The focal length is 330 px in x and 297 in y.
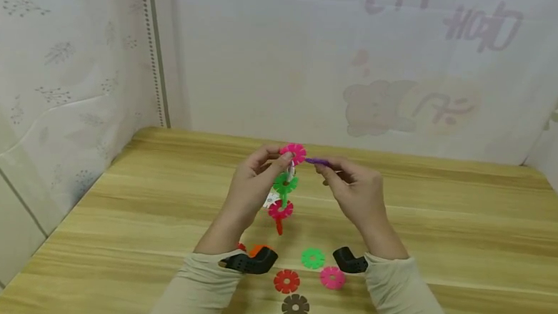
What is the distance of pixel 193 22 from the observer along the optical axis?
24.62 inches

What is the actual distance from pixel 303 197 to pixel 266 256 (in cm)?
32.3

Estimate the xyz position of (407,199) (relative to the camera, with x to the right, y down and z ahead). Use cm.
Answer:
(26.6, 9.8, 67.4)

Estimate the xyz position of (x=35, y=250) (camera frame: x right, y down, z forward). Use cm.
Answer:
(-38.8, 16.4, 59.0)

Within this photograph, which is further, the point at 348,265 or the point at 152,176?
the point at 152,176

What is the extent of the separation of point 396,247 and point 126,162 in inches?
23.33

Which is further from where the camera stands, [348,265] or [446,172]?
[446,172]

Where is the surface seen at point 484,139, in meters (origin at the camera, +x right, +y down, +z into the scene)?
(0.494, -0.046, 0.757)

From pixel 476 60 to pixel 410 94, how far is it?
145mm

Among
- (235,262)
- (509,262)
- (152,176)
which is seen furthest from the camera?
(152,176)

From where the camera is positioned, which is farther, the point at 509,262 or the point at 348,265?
the point at 509,262

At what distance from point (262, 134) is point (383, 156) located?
0.297 m

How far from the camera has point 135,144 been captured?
80.5 cm

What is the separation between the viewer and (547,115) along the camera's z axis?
683 mm

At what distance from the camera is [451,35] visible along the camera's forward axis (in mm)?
594

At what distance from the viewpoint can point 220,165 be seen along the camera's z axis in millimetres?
754

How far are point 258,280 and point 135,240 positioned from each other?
0.733ft

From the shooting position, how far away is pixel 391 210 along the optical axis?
0.654m

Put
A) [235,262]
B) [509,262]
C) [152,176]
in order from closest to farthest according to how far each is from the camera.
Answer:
1. [235,262]
2. [509,262]
3. [152,176]

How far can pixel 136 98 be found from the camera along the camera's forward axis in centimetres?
76.1

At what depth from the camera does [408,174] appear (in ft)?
2.415

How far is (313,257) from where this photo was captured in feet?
1.949

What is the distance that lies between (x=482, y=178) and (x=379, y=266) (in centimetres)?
47.6
